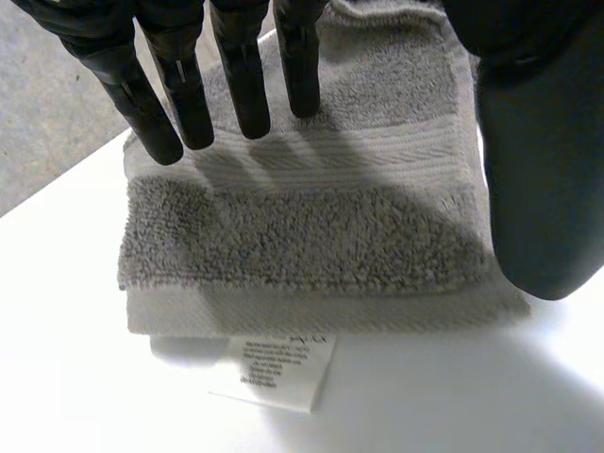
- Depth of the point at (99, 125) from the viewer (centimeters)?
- approximately 59.5 cm
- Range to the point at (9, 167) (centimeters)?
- approximately 56.0 cm
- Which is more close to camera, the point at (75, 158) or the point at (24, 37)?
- the point at (24, 37)
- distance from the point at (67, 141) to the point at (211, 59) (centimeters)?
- approximately 27.0 cm
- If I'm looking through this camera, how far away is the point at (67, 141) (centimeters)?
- approximately 58.2 cm
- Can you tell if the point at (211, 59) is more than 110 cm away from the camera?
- nope
